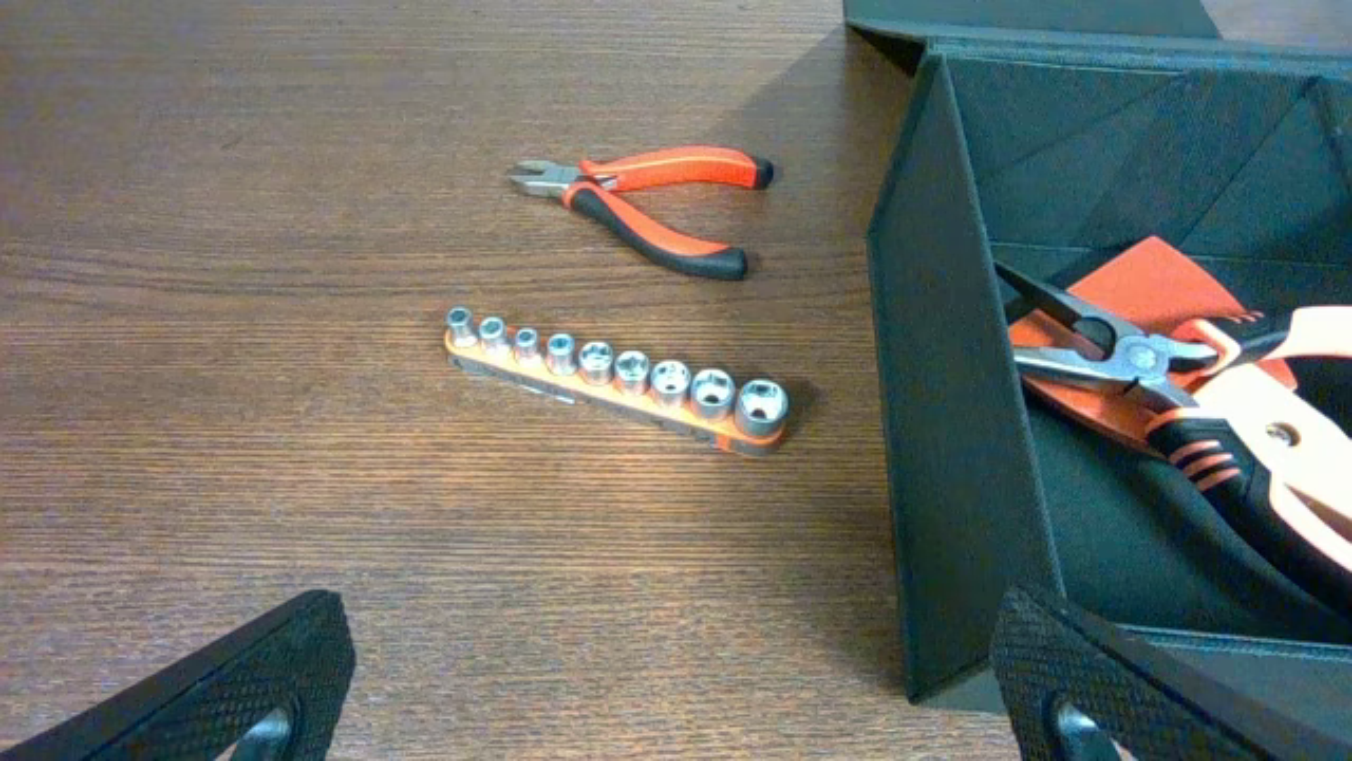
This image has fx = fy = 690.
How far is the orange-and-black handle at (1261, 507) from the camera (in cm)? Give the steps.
Real size ≈ 1.9 cm
Opposite edges: (1237, 533), (1284, 484)
Size in pixels = √((1284 - 1237)² + (533 - 484)²) = 68 px
Depth = focal length × real size / size in pixels = 690 × 1.9 / 68 = 19.3 cm
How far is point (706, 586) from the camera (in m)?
0.205
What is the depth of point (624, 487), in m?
0.223
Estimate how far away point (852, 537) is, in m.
0.214
